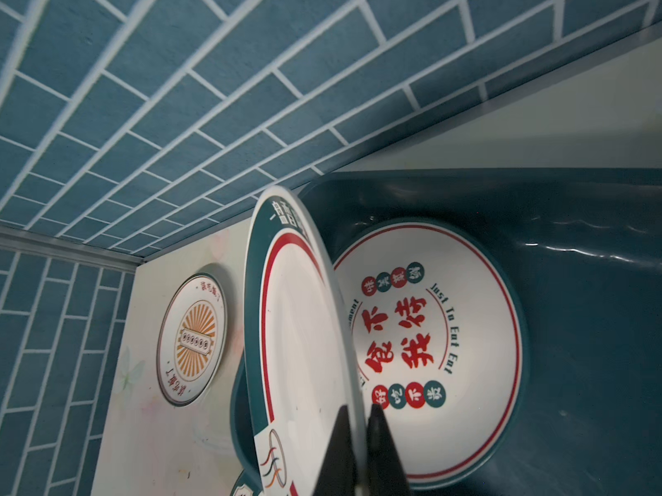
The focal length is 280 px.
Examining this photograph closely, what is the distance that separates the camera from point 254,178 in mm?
419

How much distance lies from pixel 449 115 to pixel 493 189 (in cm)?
16.1

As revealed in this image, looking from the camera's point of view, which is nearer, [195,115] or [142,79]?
[142,79]

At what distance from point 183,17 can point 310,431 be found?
0.940ft

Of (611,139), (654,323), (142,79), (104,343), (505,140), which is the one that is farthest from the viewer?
(104,343)

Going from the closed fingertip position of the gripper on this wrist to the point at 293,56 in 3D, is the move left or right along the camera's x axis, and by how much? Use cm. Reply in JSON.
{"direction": "left", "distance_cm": 3.8}

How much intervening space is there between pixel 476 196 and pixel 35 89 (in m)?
0.40

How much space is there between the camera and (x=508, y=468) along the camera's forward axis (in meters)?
0.18

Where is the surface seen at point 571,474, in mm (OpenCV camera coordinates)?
(153, 135, 157)

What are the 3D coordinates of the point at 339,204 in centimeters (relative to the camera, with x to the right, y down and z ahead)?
(1.0, -3.9, 27.6)

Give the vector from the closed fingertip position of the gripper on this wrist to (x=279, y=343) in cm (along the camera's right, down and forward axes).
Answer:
(-4.3, 1.0, 10.8)

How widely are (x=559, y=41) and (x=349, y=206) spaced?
0.22m

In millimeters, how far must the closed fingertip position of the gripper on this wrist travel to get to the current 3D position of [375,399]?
167

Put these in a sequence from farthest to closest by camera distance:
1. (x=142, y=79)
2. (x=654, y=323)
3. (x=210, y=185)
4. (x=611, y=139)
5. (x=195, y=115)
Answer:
(x=210, y=185) > (x=195, y=115) > (x=142, y=79) > (x=611, y=139) > (x=654, y=323)

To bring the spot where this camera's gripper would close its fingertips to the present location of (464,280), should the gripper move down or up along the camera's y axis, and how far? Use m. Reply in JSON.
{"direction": "up", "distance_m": 0.030}

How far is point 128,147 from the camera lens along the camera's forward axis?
0.36 metres

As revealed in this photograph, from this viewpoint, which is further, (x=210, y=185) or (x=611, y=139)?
(x=210, y=185)

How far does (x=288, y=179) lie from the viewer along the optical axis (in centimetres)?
42.0

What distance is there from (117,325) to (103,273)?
11.4cm

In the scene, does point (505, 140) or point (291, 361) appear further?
point (505, 140)

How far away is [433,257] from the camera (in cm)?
23.4

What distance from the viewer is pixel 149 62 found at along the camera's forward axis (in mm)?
264

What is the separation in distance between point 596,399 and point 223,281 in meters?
0.45

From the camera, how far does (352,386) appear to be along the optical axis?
0.07 meters

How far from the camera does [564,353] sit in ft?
0.57

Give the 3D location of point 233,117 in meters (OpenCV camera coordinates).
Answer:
(-0.103, -0.130, 0.317)

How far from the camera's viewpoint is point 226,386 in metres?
0.39
